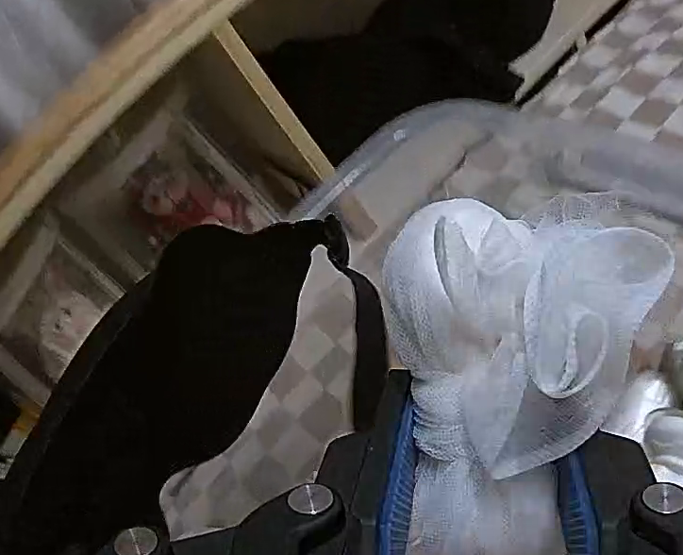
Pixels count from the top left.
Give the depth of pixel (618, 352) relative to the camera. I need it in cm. 8.6 cm
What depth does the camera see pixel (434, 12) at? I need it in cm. 58.2 cm
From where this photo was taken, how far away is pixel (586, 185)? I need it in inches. 10.6 in
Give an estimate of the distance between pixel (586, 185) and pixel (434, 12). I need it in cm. 39.6 cm
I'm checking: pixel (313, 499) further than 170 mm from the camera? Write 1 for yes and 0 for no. 0
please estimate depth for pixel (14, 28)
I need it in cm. 58.1 cm
